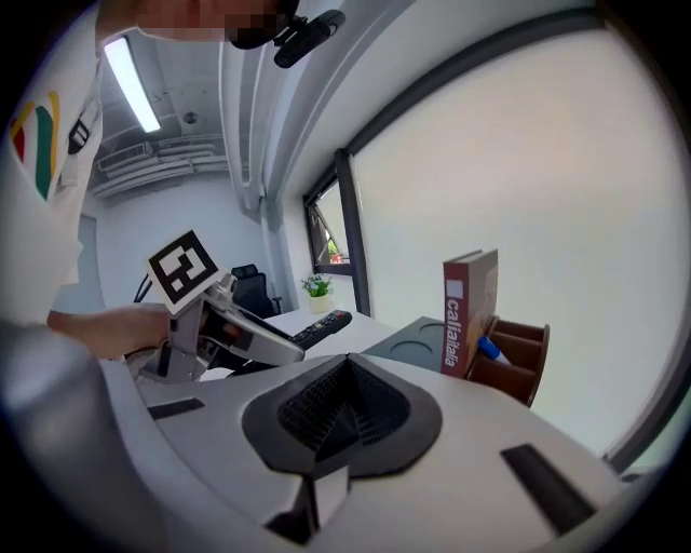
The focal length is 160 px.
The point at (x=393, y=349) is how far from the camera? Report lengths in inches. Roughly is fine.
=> 12 in.
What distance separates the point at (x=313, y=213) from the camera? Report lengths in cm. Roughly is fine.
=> 179 cm.
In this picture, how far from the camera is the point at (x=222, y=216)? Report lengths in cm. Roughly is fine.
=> 213 cm.
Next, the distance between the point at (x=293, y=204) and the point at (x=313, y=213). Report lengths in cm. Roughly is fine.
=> 26 cm.
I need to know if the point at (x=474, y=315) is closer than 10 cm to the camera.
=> No.
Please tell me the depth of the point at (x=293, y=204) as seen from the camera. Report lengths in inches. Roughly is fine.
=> 68 in.
